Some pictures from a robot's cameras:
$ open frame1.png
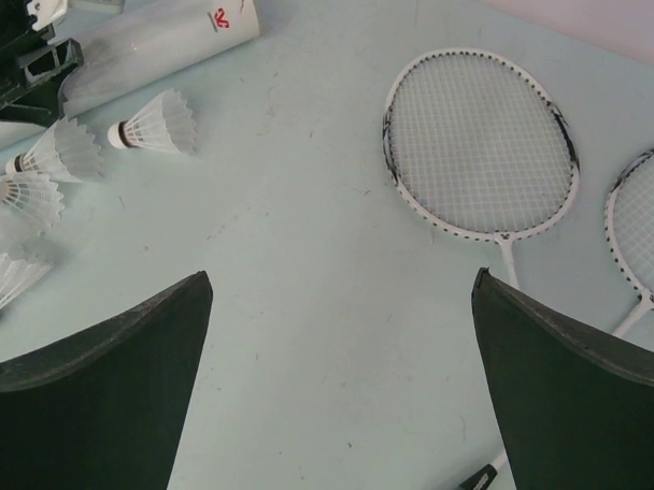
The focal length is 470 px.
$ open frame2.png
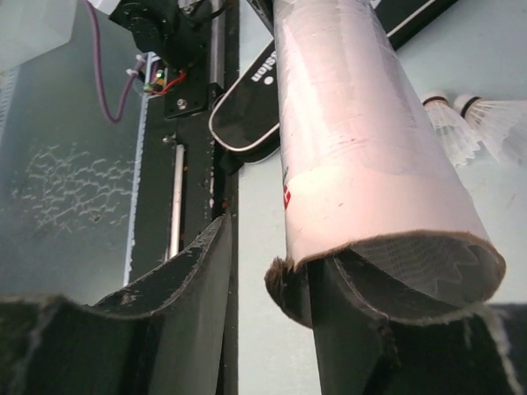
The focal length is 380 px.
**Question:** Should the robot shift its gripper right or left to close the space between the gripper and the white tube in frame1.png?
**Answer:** left

